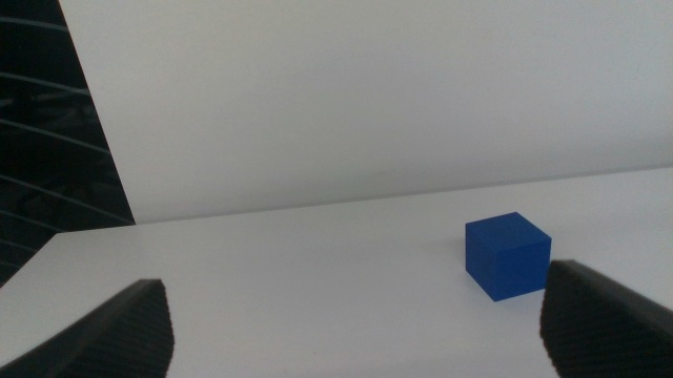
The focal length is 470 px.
What's the minimum gripper opening that fits around the blue cube at column 507, row 255 in mm? Just the number. Answer: 75
